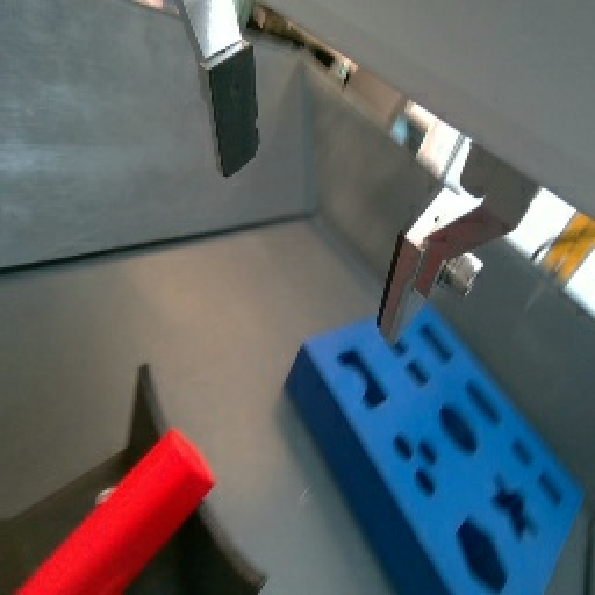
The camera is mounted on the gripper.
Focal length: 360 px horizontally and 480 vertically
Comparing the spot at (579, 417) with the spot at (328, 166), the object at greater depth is the spot at (328, 166).
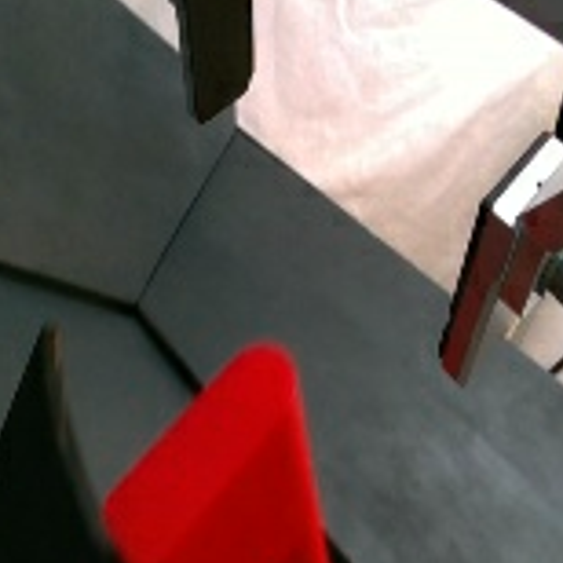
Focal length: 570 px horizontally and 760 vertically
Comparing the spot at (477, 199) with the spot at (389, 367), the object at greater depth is the spot at (477, 199).
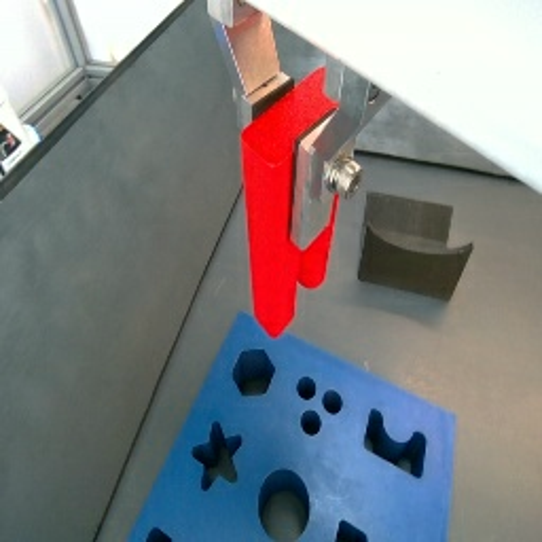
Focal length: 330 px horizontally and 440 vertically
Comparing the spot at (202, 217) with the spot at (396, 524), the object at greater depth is the spot at (202, 217).
